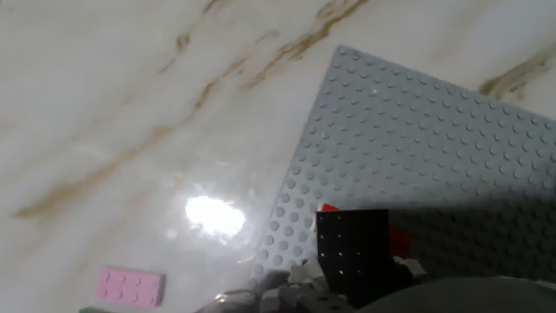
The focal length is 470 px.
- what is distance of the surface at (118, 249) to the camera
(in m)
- 0.250 metres.
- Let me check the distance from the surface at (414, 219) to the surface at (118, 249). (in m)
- 0.159 metres.
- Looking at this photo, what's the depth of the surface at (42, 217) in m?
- 0.253 metres.
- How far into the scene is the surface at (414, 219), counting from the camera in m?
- 0.249 metres.
